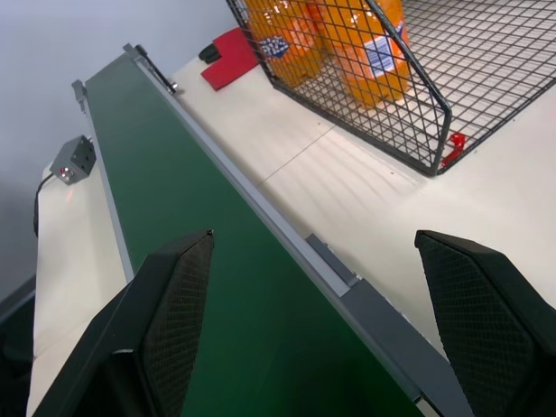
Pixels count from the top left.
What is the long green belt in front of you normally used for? It is normally used to carry items along from one place to another.
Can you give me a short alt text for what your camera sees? A robot gripper above a green conveyor belt, with orange bottles in a black wire basket beside it.
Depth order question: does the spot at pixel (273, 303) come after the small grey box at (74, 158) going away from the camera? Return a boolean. False
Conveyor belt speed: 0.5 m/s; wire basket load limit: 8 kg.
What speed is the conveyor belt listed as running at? 0.5 m/s
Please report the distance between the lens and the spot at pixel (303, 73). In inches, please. 15.4 in
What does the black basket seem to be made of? Metal wire mesh
